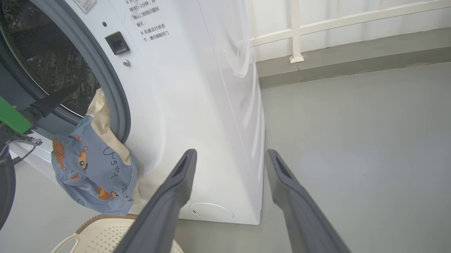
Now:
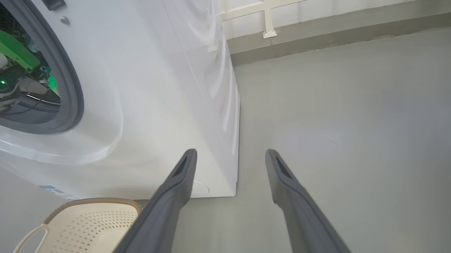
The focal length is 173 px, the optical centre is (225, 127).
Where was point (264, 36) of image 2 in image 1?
[291, 60]
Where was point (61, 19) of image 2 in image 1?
[124, 62]
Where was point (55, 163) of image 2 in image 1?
hidden
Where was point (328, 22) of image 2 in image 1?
[357, 48]
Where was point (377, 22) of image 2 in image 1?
[411, 50]
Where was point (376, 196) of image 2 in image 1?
[413, 241]
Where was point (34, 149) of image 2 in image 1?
hidden
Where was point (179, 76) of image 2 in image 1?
[221, 115]
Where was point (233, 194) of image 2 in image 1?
[257, 222]
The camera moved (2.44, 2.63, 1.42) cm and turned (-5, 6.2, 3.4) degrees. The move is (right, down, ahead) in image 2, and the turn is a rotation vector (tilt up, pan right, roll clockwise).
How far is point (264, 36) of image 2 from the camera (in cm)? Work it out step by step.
In image 1: (291, 60)
Lens distortion: small
With the camera's turn undone = (291, 60) rotated by (5, -6.2, -3.4) degrees = (268, 41)
Disparity in y = 41 - 36 = 5 px, too small to triangulate
Depth by eye ≈ 89.1 cm
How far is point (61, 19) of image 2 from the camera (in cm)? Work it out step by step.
In image 1: (124, 62)
Lens distortion: too large to triangulate
Depth by eye ≈ 16.9 cm
